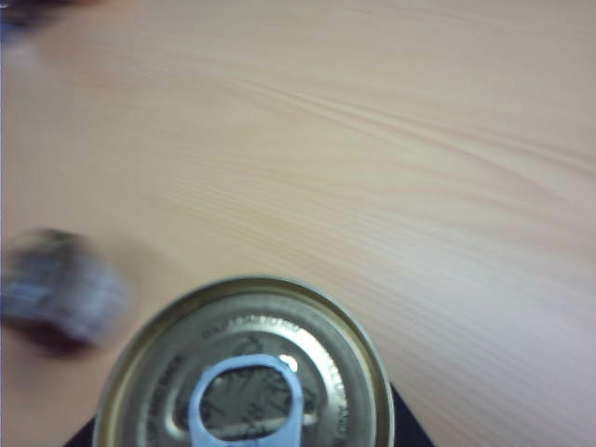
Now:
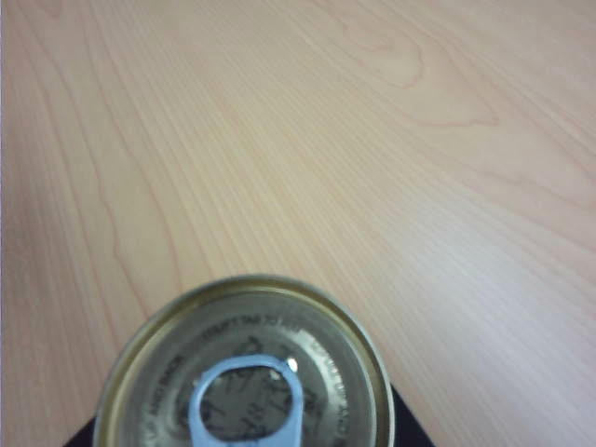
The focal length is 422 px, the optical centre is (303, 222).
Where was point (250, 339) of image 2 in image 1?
moved
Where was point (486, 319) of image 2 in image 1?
[221, 213]
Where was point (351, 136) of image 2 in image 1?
[143, 154]
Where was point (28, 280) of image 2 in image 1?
out of view
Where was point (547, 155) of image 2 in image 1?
[264, 116]
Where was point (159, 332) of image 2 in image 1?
moved
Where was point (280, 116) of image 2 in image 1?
[95, 162]
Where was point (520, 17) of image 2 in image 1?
[255, 48]
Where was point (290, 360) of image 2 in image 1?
moved
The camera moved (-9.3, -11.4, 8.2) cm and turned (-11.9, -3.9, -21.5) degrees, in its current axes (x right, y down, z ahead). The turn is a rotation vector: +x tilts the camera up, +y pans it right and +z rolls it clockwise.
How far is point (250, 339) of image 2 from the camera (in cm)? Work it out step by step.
In image 1: it moved, so can't triangulate
Estimated depth ≈ 8.6 cm
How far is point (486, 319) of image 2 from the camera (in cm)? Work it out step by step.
In image 1: (221, 213)
Lens distortion: small
With the camera's turn undone = (221, 213) rotated by (11.9, 3.9, 21.5) degrees = (273, 101)
Shift in y = 101 - 319 = -218 px
Pixels from centre = 101 - 222 = -121 px
Depth = (focal length × move down - pixels from centre × move ahead) / shift = (422 × (-11.4) - (-121) × 8.2) / (-218) = (-4810.8 - (-992.2)) / (-218) = -3818.6 / (-218) = 17.5 cm
